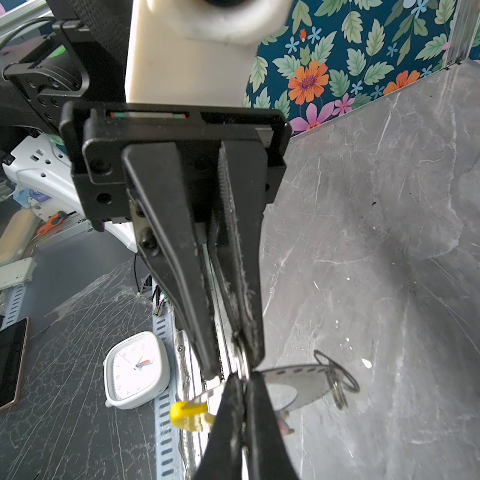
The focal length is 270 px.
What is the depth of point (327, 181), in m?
0.56
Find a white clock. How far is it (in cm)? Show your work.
Location: (135, 364)
Edges: (104, 372), (169, 368)
Span in pixels = sqrt((169 - 104)^2 + (372 - 368)^2) = 65 px
Real span: about 10.3 cm
Depth = focal length * real span / span in pixels = 270 * 10.3 / 65 = 42.8 cm
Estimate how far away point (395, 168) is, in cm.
52.9
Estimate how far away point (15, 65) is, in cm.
18.3
